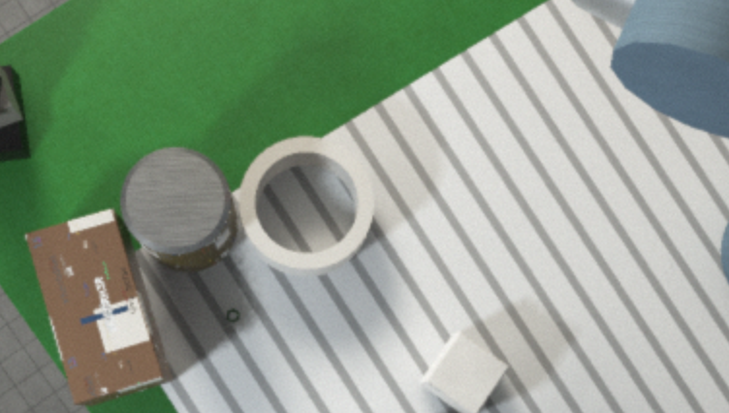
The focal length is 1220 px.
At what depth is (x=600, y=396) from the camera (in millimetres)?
940

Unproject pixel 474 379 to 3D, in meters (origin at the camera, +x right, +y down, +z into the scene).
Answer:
(0.081, 0.127, 0.892)

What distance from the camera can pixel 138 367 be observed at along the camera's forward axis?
854 millimetres

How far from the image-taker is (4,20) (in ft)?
5.739

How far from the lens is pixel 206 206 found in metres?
0.838

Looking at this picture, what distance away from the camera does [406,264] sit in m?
0.950

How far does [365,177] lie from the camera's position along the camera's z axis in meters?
0.911

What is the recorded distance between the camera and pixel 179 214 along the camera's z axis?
2.743ft

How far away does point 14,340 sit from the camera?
167.4cm

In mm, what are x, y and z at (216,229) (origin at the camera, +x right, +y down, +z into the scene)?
(-100, 16, 837)

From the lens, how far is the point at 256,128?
963mm

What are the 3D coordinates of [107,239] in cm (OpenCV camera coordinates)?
(-18.0, 2.4, 86.8)
